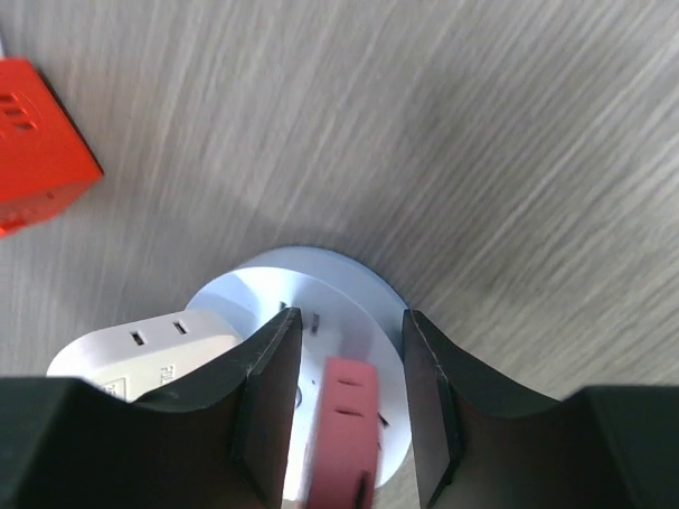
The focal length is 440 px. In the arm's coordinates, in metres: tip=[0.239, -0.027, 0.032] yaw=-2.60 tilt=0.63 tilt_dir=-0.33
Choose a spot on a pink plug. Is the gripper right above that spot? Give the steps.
Pink plug: pixel (341, 446)
Where the gripper would land: (352, 319)
Gap right in the picture: about 0.016 m (measured parallel to the ground, though from here the point appears left of the landing spot)
Gap up in the picture: about -0.013 m
Picture right, in the arm's axes = (cos(yaw), sin(yaw)) = (cos(-2.60), sin(-2.60)) = (-0.857, -0.516)
Picture up, in the arm's axes = (-sin(yaw), cos(yaw)) = (0.516, -0.857)
Move = gap right * picture right + gap up * picture up = 0.016 * (-0.857, -0.516) + (-0.013) * (0.516, -0.857) = (-0.020, 0.003) m
New position = tip + move = (0.239, -0.027) + (-0.020, 0.003) = (0.219, -0.024) m
Distance to move = sqrt((-0.020)^2 + 0.003^2) = 0.02022 m
Lined up (within 0.02 m)? 0.02022 >= 0.02, so no
